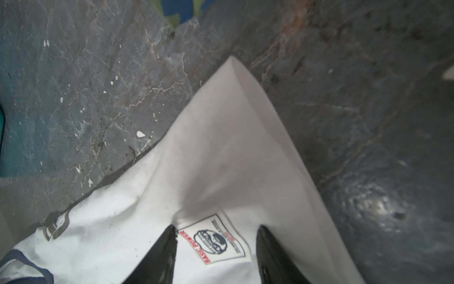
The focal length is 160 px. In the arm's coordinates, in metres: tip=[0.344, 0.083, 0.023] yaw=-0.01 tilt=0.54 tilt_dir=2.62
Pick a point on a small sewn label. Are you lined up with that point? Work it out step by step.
Small sewn label: pixel (218, 245)
Spot straight below the gripper: (221, 225)
Error right in the picture ≈ -0.003 m
Error up in the picture ≈ -0.014 m
Picture right, in the arm's axes = (cos(yaw), sin(yaw)) = (cos(-0.01), sin(-0.01)) = (1.000, -0.010)
Picture up, in the arm's axes = (-sin(yaw), cos(yaw)) = (0.010, 1.000)
Move = error right · picture right + error up · picture up = -0.003 · (1.000, -0.010) + (-0.014) · (0.010, 1.000) = (-0.003, -0.014) m
New position = tip + move = (0.344, 0.083) + (-0.003, -0.014) = (0.341, 0.069) m
Length of the move = √((-0.003)² + (-0.014)²) = 0.014 m
Lined up (within 0.02 m)? 0.014 < 0.02, so yes
